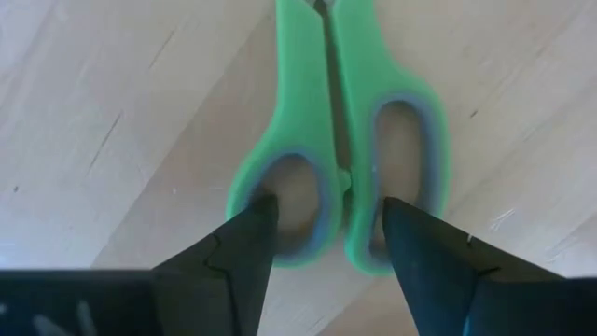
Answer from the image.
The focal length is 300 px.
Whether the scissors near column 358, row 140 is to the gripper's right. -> Yes
